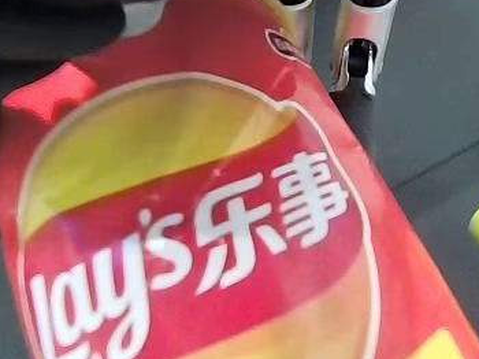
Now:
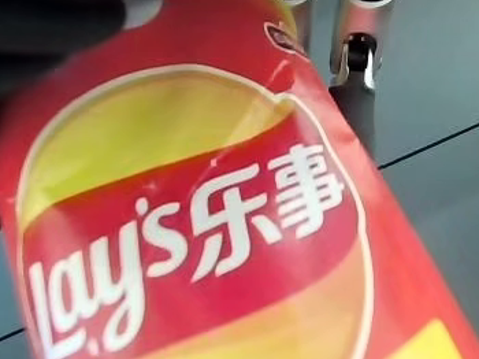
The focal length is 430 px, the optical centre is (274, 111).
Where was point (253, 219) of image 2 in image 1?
moved
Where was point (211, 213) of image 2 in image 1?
moved
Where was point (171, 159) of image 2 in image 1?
moved
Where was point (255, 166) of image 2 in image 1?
moved
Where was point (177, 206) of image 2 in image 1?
moved
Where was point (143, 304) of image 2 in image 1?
moved
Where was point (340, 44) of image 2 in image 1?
on the gripper
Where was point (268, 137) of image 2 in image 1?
moved
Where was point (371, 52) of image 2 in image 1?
on the gripper
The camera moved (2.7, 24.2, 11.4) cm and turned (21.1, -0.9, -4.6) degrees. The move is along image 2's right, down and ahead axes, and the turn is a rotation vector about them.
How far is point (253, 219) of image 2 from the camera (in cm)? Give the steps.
In image 1: it moved, so can't triangulate
Estimated depth ~ 6.7 cm
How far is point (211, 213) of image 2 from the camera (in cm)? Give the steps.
In image 1: it moved, so can't triangulate
Estimated depth ~ 6.7 cm
